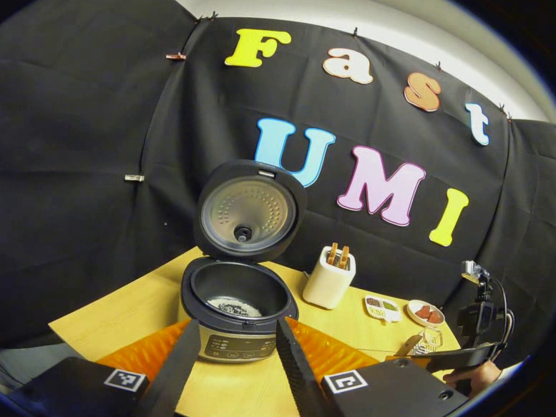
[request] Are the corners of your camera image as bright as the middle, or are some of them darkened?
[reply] Some of the corners are darkened, with a curved dark edge like that of a wide-angle lens.
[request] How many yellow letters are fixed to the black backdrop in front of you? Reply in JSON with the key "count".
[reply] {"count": 2}
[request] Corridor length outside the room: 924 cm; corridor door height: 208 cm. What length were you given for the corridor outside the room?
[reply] The corridor outside the room was given as 924 cm long.
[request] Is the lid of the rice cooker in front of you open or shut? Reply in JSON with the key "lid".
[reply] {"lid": "open"}
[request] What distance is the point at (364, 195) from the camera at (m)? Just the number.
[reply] 0.933
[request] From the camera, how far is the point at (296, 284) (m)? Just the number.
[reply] 0.795
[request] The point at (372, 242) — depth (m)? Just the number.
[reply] 0.954
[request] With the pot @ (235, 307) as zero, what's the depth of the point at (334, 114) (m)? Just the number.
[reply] 0.426
